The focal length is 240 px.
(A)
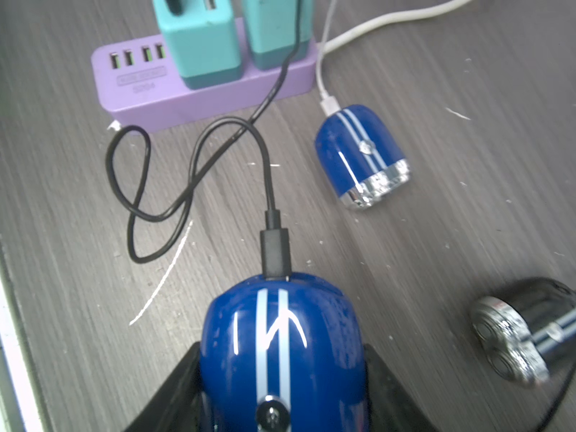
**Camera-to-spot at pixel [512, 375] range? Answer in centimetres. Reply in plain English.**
Somewhere near 15.4 cm.

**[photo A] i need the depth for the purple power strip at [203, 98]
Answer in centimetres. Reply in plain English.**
It's roughly 17.8 cm from the lens.

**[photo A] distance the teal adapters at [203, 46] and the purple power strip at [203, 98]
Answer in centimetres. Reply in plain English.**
It comes to 3.9 cm.

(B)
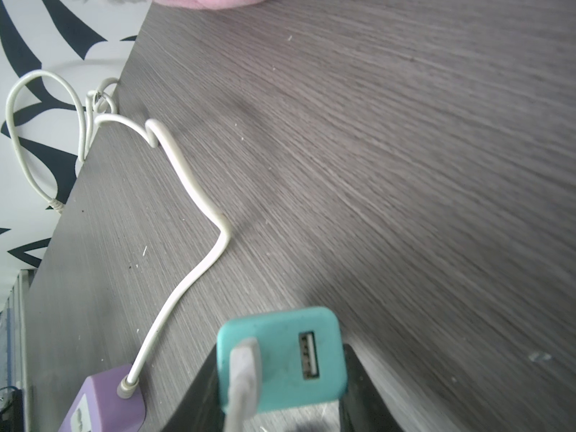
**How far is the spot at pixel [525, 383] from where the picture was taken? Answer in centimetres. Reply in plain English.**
The camera is 8.3 cm from the spot at pixel [525, 383].

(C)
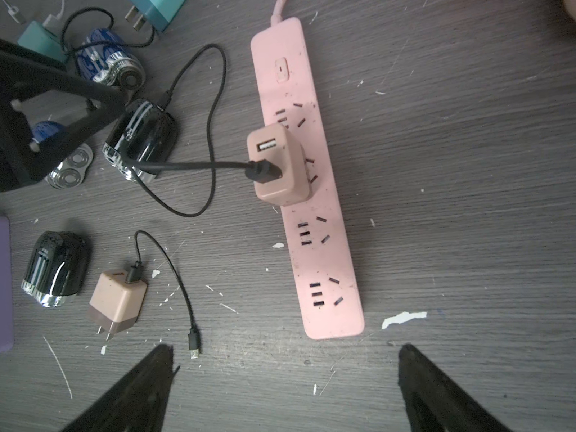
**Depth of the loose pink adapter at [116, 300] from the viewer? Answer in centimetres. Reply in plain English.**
I'd estimate 23.5 cm.

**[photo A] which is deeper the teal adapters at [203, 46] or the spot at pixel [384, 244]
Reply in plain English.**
The spot at pixel [384, 244] is further.

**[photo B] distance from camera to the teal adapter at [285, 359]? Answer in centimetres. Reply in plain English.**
About 7.2 cm from the camera.

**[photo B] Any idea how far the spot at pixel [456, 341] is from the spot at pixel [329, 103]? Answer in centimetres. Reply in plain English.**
Somewhere around 12.9 cm.

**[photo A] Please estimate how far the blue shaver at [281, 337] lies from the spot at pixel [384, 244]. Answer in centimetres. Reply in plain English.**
~14.5 cm

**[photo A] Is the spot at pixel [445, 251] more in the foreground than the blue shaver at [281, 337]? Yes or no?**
no

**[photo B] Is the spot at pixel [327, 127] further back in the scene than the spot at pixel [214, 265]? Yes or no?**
no

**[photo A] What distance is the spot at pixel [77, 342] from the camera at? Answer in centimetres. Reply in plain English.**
16.7 cm.

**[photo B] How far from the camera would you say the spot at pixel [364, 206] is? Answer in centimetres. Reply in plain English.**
About 12.5 cm.

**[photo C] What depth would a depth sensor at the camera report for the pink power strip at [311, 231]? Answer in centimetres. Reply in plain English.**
17.9 cm.

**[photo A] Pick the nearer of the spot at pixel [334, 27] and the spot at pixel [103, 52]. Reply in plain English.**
Going with the spot at pixel [103, 52].

